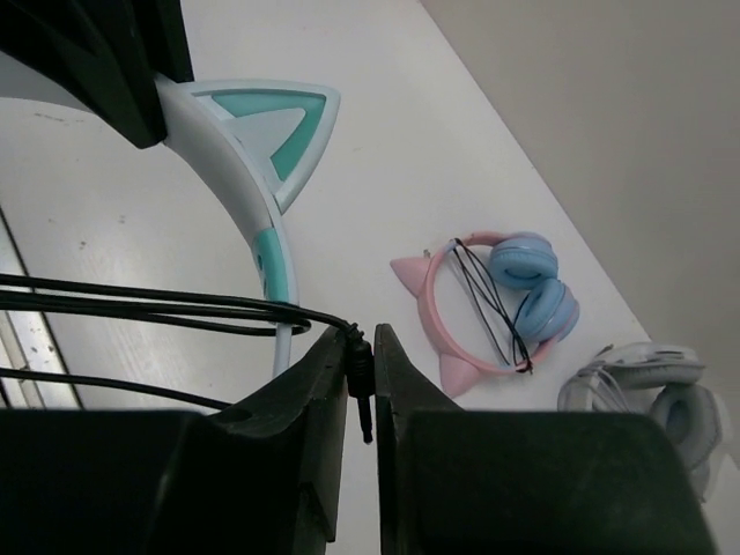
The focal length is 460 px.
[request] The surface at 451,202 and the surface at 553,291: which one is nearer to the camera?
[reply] The surface at 553,291
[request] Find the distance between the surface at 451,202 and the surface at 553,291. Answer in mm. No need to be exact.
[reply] About 185 millimetres
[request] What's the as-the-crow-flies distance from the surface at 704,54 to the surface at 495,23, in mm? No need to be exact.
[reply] About 313 millimetres
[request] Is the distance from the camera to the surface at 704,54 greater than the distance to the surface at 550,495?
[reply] Yes
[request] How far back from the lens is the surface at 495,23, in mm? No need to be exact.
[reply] About 727 millimetres
